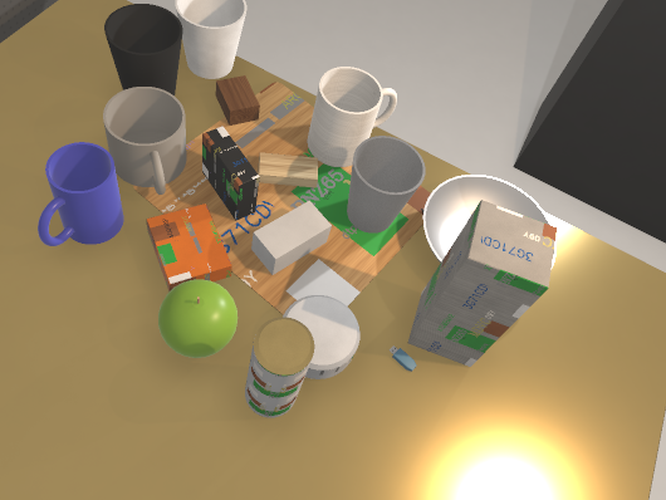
Is the spot at pixel (523, 54) out past 100 centimeters from the camera? Answer yes or no.
Answer:
Yes.
Depth estimate for the cup at (145, 37), please. Give it in cm.
Answer:
Approx. 79.4 centimeters.
Are the camera and the can at (278, 366) separated by more than 22 centimeters? Answer yes or no.
Answer:
Yes.
Depth reading at the spot at pixel (430, 297) (cm)?
Answer:
Approx. 67.8 centimeters.
